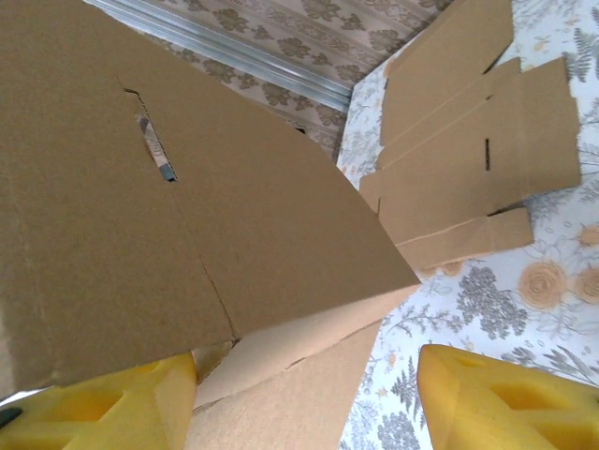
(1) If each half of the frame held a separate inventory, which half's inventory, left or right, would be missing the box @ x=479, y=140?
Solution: left
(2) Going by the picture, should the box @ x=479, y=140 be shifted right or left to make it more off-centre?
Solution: right
